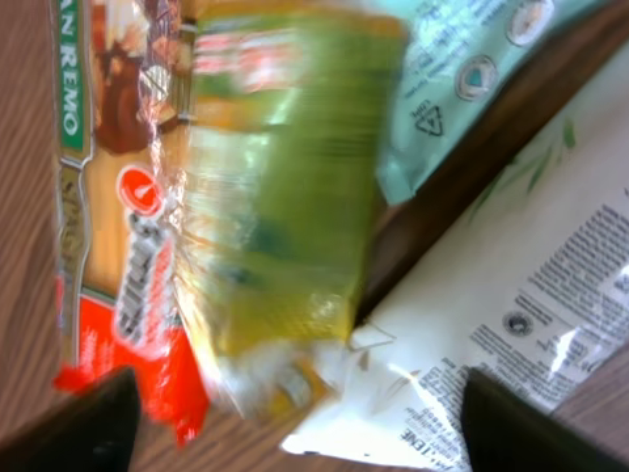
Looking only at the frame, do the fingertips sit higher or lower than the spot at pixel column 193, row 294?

In the frame, the fingertips appear lower than the spot at pixel column 193, row 294.

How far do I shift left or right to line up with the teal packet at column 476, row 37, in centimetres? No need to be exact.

I'd say 6 centimetres to the right.

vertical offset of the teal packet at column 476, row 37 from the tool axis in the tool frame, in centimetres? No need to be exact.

Move 7 centimetres up.

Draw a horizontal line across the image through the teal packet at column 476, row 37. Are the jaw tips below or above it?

In the image, the jaw tips are below the teal packet at column 476, row 37.

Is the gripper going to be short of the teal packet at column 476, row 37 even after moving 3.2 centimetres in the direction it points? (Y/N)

Y

